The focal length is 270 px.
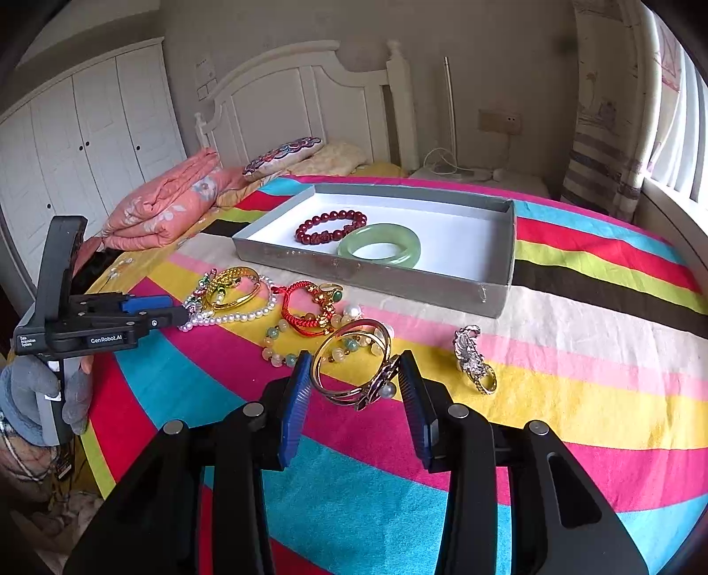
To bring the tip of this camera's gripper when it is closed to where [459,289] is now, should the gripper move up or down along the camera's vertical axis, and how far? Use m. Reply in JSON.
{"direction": "up", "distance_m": 0.039}

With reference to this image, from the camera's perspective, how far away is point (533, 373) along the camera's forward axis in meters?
0.144

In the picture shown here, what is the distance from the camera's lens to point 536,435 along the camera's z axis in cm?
6.0

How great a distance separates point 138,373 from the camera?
0.192 metres

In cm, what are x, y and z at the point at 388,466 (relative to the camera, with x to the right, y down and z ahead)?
(1.7, 9.1, 12.1)

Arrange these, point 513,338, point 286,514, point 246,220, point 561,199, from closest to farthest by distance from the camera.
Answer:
point 286,514, point 513,338, point 246,220, point 561,199

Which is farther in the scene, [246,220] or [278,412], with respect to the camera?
[246,220]

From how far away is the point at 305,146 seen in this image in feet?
3.227

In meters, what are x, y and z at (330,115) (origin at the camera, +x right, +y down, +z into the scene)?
(-0.118, -0.815, 1.064)

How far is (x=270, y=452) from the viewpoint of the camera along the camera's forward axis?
6.5 cm

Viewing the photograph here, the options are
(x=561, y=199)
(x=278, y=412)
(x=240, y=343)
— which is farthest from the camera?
(x=561, y=199)

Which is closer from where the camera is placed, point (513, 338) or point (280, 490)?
point (280, 490)

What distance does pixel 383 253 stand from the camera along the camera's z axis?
0.891 feet

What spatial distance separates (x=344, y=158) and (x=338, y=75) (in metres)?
0.407

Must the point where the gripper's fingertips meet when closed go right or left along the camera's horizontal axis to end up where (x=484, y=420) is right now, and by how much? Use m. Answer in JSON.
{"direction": "right", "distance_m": 0.038}

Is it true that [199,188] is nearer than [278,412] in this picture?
No

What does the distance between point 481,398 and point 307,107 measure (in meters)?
1.370

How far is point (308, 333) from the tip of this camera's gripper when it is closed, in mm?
77

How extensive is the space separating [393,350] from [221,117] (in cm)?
187.3

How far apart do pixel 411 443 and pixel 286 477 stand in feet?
0.236

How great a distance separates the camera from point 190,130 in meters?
1.594

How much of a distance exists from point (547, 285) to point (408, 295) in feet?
0.427

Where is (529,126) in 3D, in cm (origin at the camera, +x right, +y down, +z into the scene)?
(64.9, -61.9, 72.2)

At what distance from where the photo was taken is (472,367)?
0.145 metres

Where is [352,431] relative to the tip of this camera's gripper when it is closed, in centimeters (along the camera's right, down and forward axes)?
(-0.3, 4.3, 1.2)

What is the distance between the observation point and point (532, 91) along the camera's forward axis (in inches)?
24.61
